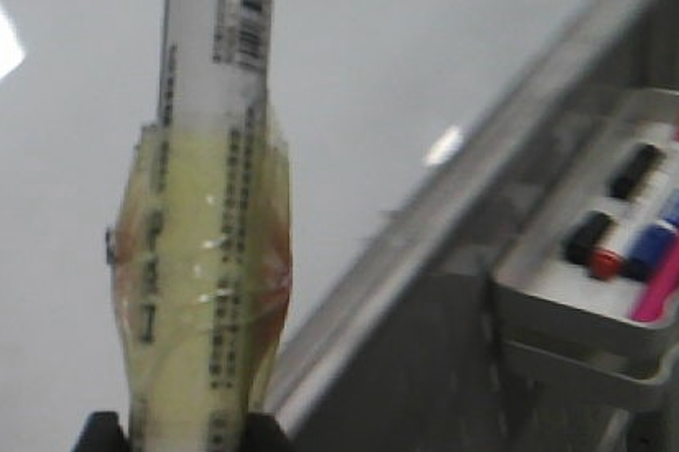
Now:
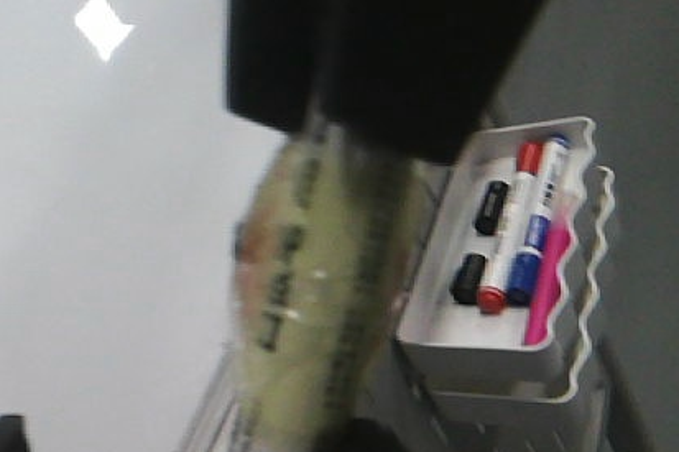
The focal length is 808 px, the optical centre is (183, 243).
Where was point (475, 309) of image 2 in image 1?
[583, 270]
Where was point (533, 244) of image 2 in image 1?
[671, 219]
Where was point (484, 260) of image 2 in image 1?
[609, 222]
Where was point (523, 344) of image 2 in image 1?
[629, 317]
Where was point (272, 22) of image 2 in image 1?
moved
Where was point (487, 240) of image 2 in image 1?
[618, 203]
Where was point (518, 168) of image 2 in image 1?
[677, 137]
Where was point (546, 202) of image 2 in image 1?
out of view
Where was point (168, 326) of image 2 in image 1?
[310, 201]
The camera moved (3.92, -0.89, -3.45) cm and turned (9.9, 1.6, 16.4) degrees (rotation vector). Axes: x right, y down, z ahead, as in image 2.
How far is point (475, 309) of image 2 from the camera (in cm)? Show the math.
Match in image 1: (583, 270)
Lens distortion: small
Without the rotation = (583, 270) rotated by (-9.9, -1.6, -16.4) degrees = (570, 297)
Shift in x = 570 - 475 = 95 px
Pixels from centre = 570 - 183 = 387 px
Depth = (focal length · move right - pixels from centre · move ahead) / shift = (808 · 3.92 - 387 · (-3.45)) / 95 = (3167.36 - (-1335.15)) / 95 = 4502.51 / 95 = 47.4 cm
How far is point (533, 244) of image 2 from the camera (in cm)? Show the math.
Match in image 1: (671, 219)
Lens distortion: small
Without the rotation = (671, 219) rotated by (-9.9, -1.6, -16.4) degrees = (632, 225)
Shift in x = 632 - 533 = 99 px
Pixels from centre = 632 - 183 = 449 px
Depth = (focal length · move right - pixels from centre · move ahead) / shift = (808 · 3.92 - 449 · (-3.45)) / 99 = (3167.36 - (-1549.05)) / 99 = 4716.41 / 99 = 47.6 cm
